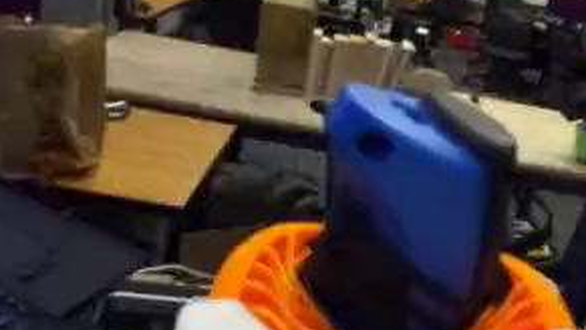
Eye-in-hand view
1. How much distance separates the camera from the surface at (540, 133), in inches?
about 101.4 in
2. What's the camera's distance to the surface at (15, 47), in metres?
about 1.373 m
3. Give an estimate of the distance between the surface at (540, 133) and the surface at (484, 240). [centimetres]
about 256.6 cm
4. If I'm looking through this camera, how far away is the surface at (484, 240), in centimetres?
about 15.8 cm
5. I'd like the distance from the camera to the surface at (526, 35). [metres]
about 5.800 m
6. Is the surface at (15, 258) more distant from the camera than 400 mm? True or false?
true
